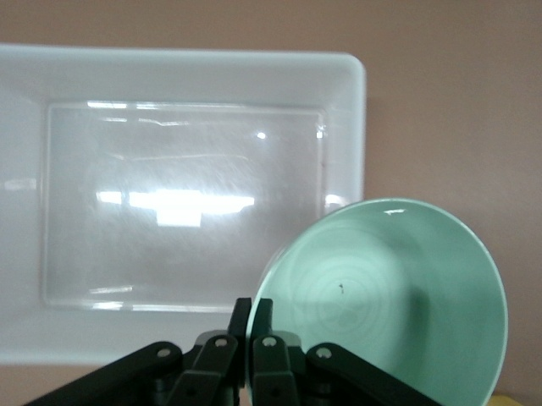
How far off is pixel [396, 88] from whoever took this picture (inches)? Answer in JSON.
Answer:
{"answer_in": 14}
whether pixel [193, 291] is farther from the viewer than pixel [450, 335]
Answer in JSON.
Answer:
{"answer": true}
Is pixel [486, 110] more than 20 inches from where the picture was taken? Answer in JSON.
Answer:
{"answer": false}
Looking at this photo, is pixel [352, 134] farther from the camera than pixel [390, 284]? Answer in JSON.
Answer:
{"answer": true}
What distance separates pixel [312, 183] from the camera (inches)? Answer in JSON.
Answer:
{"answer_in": 14}
